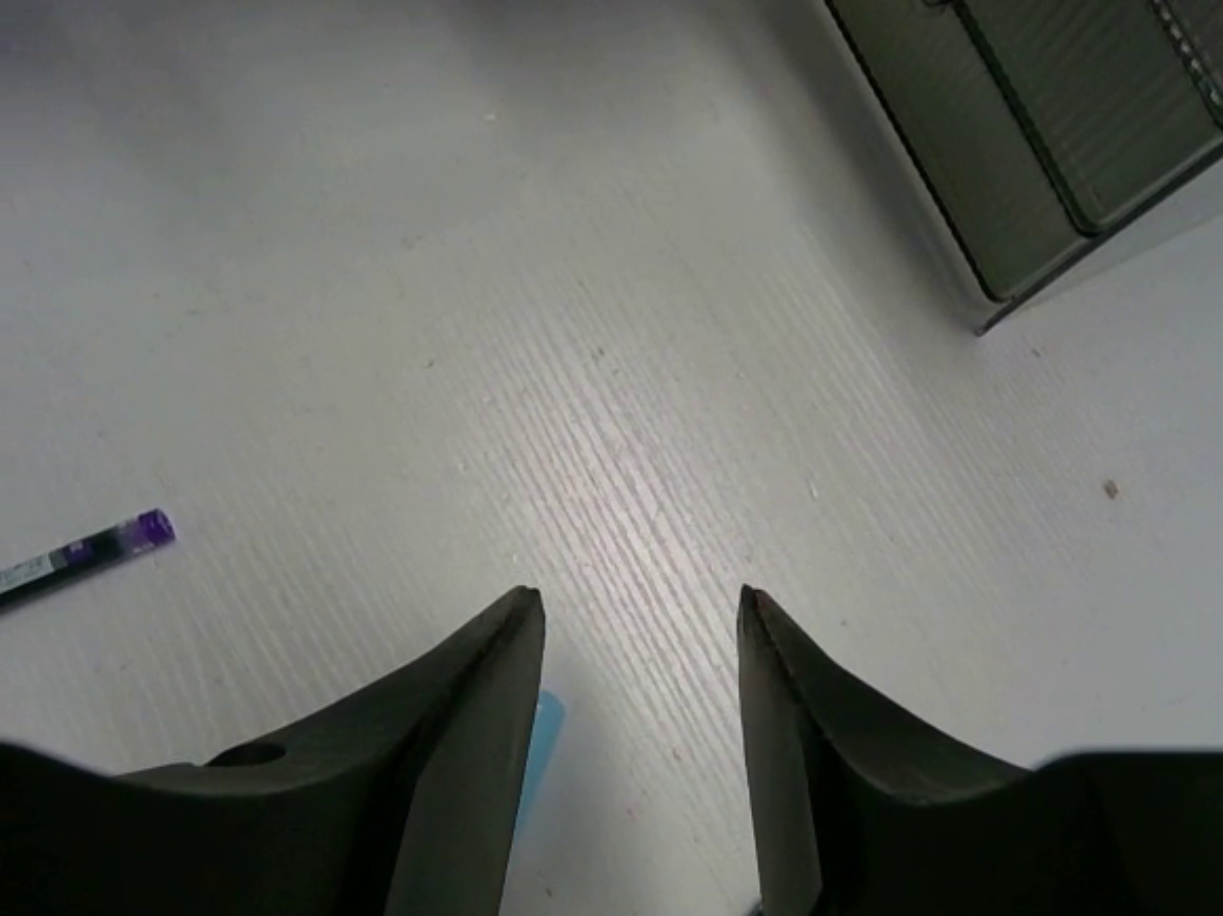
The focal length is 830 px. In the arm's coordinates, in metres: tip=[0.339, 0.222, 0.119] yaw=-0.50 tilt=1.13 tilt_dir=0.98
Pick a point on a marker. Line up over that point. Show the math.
Marker: pixel (64, 567)
Going straight down, the gripper lands at: (588, 650)
Offset right in the picture ≈ -0.143 m
Offset up in the picture ≈ 0.019 m
Picture right, in the arm's axes = (cos(yaw), sin(yaw)) = (cos(-0.50), sin(-0.50)) = (0.878, -0.479)
Picture up, in the arm's axes = (-sin(yaw), cos(yaw)) = (0.479, 0.878)
Move = offset right × picture right + offset up × picture up = -0.143 × (0.878, -0.479) + 0.019 × (0.479, 0.878) = (-0.116, 0.085) m
New position = tip + move = (0.339, 0.222) + (-0.116, 0.085) = (0.223, 0.307) m
Distance to move = √((-0.116)² + 0.085²) = 0.144 m
Lined up before the move (within 0.02 m)? 0.144 ≥ 0.02, so no
